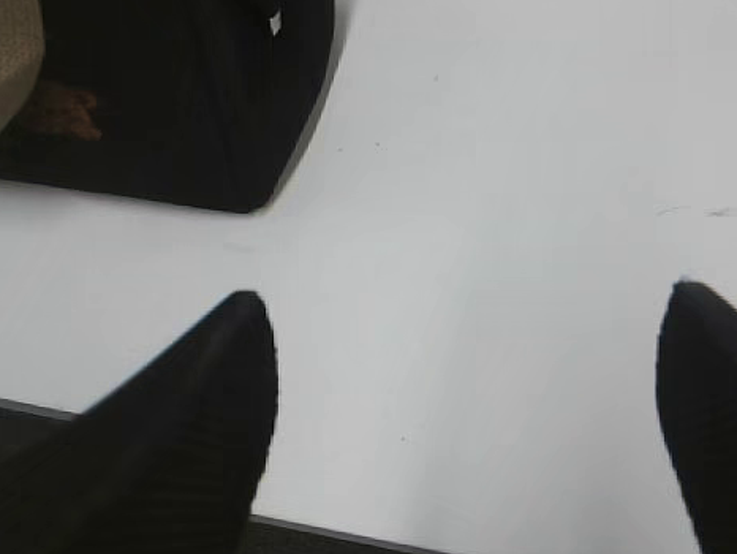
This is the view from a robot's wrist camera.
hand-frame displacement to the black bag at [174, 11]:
left by 10.9 cm / up by 1.1 cm / forward by 20.1 cm
